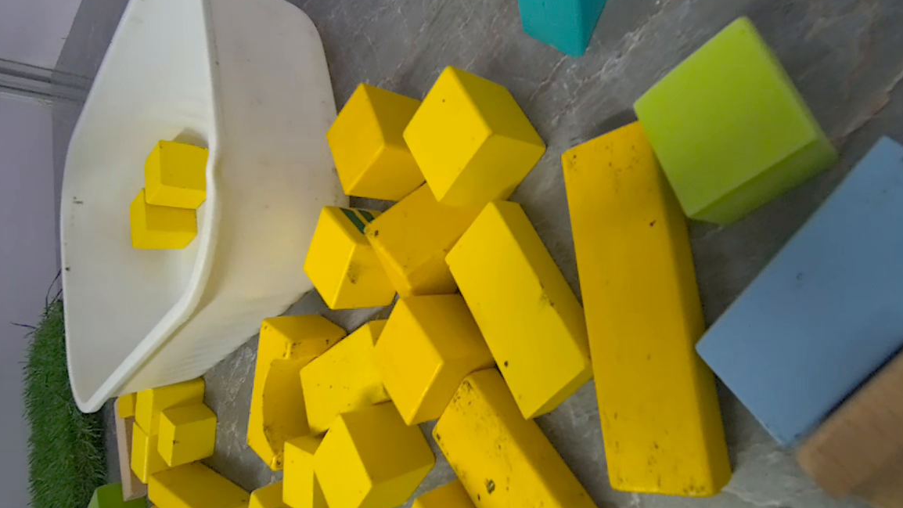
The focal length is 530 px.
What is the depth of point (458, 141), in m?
0.166
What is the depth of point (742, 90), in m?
0.111
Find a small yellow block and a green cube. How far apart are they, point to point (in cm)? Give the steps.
Small yellow block: at (528, 311), depth ≈ 16.4 cm
Green cube: at (726, 119), depth ≈ 11.3 cm
Gap in the image plane ≈ 6.1 cm
Depth gap = 16.4 − 11.3 = 5.1 cm
Straight-line distance = √(gap in the image plane² + depth gap²) = √(6.1² + 5.1²) = 8.0 cm
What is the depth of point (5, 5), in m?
0.615
